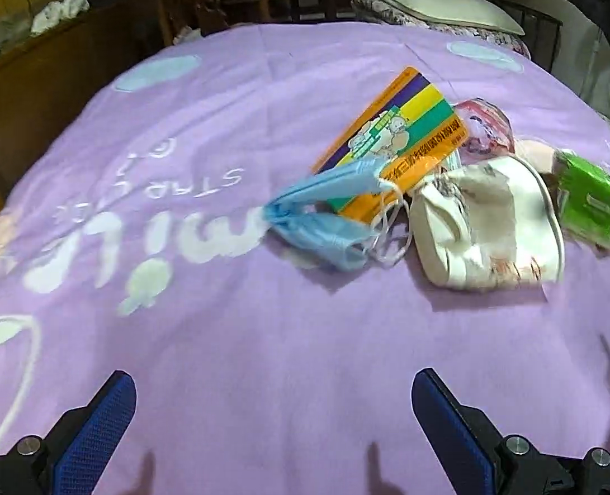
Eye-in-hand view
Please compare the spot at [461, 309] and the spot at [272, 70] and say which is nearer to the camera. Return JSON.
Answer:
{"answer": "spot at [461, 309]"}
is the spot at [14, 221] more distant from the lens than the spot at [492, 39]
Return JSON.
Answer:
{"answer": false}
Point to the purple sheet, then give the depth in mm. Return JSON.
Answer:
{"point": [218, 322], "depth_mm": 181}
